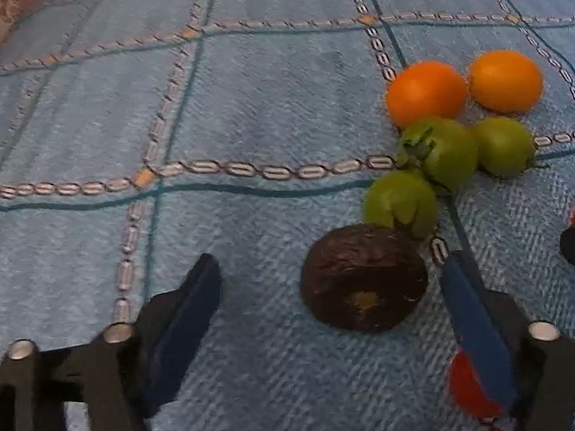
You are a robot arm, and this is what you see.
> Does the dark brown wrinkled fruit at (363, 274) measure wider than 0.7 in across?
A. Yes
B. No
A.
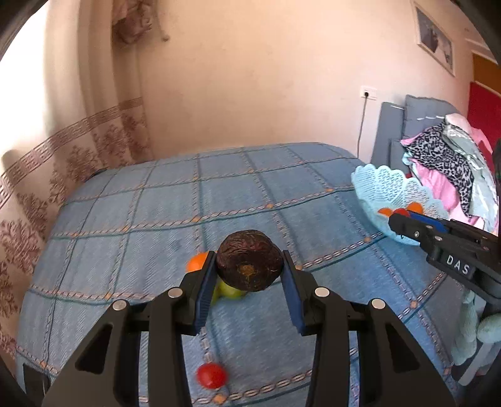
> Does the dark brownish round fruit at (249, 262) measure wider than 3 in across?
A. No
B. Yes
A.
